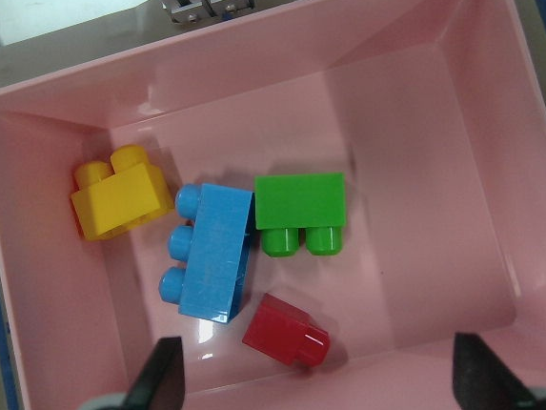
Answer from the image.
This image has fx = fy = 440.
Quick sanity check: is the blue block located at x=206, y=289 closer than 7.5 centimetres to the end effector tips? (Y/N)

N

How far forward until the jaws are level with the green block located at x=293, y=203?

15.3 centimetres

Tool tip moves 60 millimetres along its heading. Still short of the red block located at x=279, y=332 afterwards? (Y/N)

Y

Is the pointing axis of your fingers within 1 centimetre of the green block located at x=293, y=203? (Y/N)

N

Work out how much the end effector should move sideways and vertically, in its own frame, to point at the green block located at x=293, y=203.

Left 0.5 centimetres and up 2.8 centimetres

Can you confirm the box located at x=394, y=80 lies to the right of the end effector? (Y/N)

Y

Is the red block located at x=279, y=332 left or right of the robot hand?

Left

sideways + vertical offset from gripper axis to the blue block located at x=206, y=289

Left 6.7 centimetres and down 3.3 centimetres

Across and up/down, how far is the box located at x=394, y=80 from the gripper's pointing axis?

Right 7.3 centimetres and up 11.7 centimetres

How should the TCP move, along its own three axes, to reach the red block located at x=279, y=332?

Left 1.5 centimetres, down 6.2 centimetres and forward 14.5 centimetres

